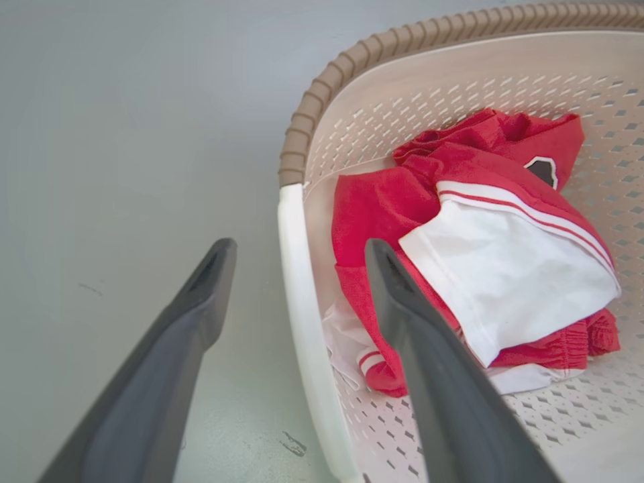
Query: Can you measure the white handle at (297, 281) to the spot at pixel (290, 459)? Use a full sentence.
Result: Taking depth into account, the white handle at (297, 281) and the spot at pixel (290, 459) are 23.1 centimeters apart.
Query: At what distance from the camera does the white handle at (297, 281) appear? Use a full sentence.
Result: The z-distance from the camera to the white handle at (297, 281) is 11.1 centimeters.
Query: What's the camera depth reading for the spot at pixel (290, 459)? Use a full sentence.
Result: The distance between the lens and the spot at pixel (290, 459) is 27.0 centimeters.
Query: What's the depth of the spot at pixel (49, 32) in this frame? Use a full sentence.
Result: The spot at pixel (49, 32) lies at roughly 23.0 centimeters from the camera.
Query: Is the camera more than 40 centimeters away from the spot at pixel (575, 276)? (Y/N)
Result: N.
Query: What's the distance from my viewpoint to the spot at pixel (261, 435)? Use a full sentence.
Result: From the viewpoint of this photo, the spot at pixel (261, 435) is 26.5 centimeters away.
